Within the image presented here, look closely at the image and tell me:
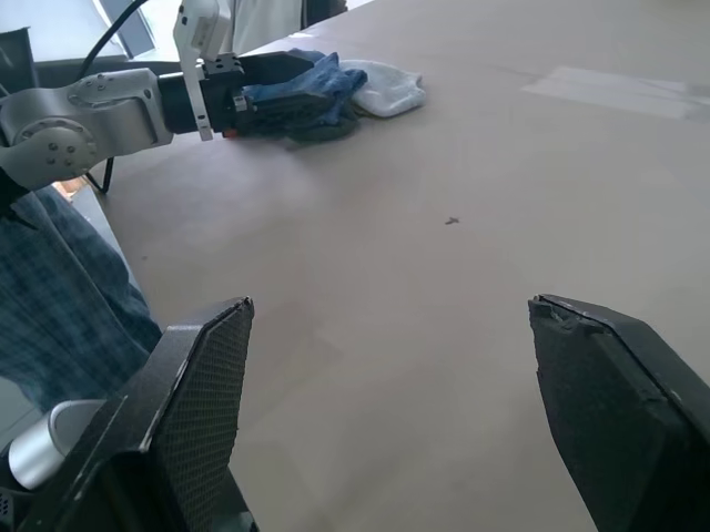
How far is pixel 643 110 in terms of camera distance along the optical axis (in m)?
0.32

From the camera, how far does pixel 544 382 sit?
0.301ft

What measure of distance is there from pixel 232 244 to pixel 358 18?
58.7cm

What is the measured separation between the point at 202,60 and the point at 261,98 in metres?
0.06

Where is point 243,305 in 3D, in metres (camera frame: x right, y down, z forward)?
(-0.023, 0.008, 0.095)

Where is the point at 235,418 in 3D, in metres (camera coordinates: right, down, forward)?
(-0.022, 0.030, 0.086)

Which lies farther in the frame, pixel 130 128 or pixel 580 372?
pixel 130 128

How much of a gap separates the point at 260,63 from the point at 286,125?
6.4cm

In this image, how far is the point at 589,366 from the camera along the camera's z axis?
0.07m

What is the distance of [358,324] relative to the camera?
22.3cm

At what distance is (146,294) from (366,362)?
16.8 centimetres

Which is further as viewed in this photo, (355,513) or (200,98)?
(200,98)

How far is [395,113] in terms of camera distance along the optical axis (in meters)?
0.40

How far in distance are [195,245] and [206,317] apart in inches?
10.03

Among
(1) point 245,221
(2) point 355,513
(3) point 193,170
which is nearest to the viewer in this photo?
(2) point 355,513

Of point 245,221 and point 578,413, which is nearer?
point 578,413

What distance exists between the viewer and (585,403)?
7.4cm

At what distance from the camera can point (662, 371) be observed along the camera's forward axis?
0.06 m

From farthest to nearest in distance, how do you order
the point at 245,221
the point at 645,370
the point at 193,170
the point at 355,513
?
1. the point at 193,170
2. the point at 245,221
3. the point at 355,513
4. the point at 645,370

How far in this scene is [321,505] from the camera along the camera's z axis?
15.7cm

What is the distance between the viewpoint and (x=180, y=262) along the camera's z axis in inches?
12.10

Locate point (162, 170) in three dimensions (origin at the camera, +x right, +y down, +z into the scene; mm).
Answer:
(-190, -98, 438)
